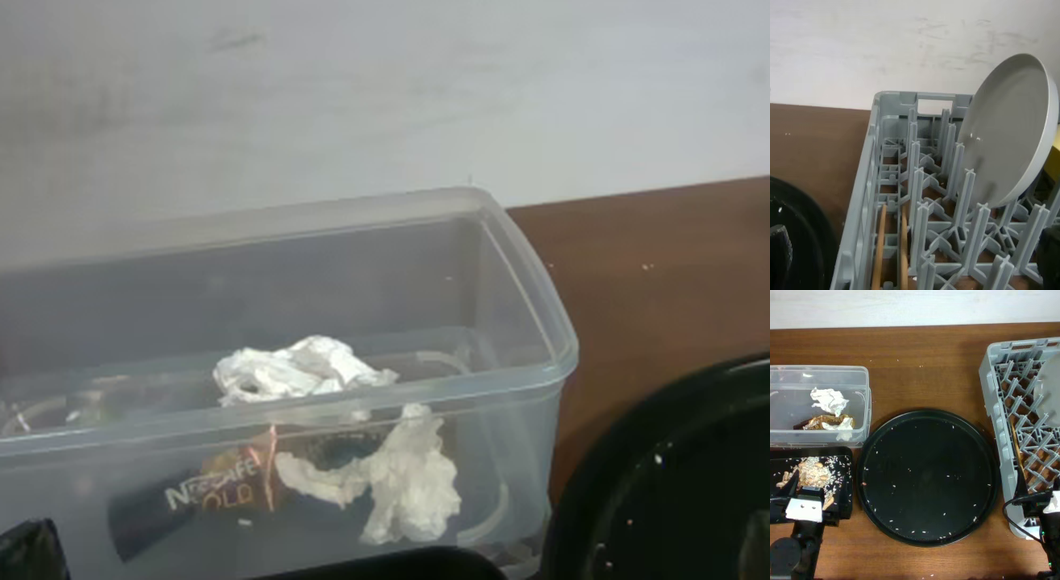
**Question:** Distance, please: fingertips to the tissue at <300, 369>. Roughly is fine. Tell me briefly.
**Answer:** Estimated at 30 cm.

